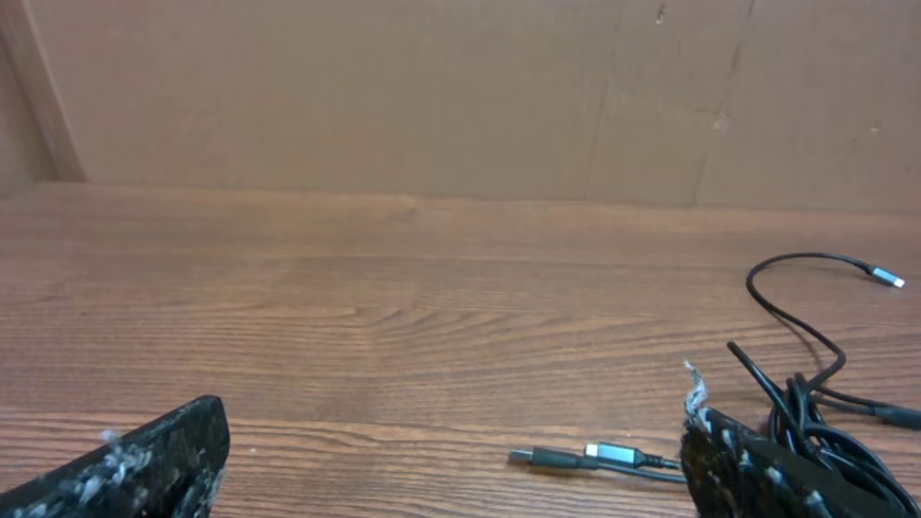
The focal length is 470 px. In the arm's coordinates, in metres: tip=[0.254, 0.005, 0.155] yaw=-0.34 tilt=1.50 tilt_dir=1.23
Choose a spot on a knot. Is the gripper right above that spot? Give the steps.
Knot: at (806, 417)
Going straight down, the gripper lands: below the image
Error right in the image ~ 0.200 m
Error up in the image ~ 0.118 m
Image right, in the arm's axes = (cos(yaw), sin(yaw)) = (cos(-0.34), sin(-0.34)) = (0.943, -0.333)
Image up, in the arm's axes = (-sin(yaw), cos(yaw)) = (0.333, 0.943)
Move = error right * image right + error up * image up = 0.200 * (0.943, -0.333) + 0.118 * (0.333, 0.943) = (0.228, 0.045) m
Goal = tip + move = (0.254, 0.005) + (0.228, 0.045) = (0.482, 0.050) m
Length of the move = sqrt(0.228**2 + 0.045**2) = 0.232 m
Lined up (within 0.02 m)? 0.232 >= 0.02, so no
